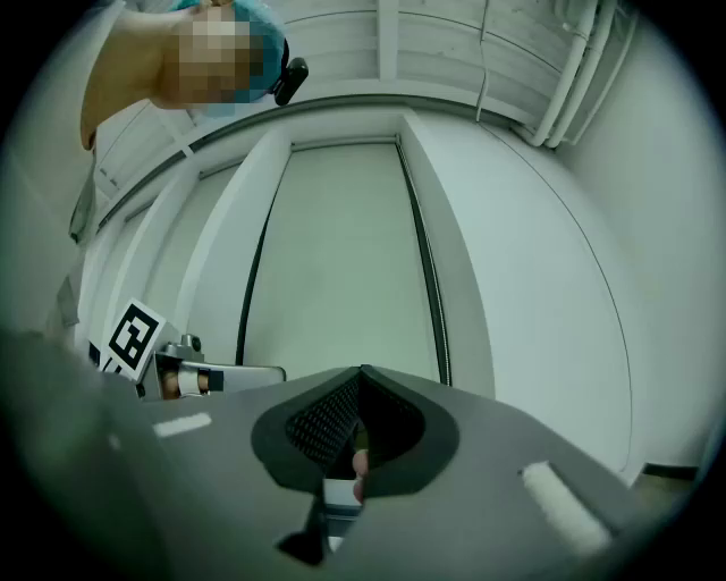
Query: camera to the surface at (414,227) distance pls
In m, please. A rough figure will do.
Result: Roughly 0.71 m from the viewpoint.
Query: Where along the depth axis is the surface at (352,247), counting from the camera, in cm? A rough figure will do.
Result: Looks like 68 cm.
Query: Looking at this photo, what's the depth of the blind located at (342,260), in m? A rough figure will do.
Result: I'd say 0.67 m.
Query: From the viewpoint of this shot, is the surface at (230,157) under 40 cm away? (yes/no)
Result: no
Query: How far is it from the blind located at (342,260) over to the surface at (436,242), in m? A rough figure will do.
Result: Estimated: 0.37 m.
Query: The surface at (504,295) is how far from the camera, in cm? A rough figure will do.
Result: Approximately 34 cm.
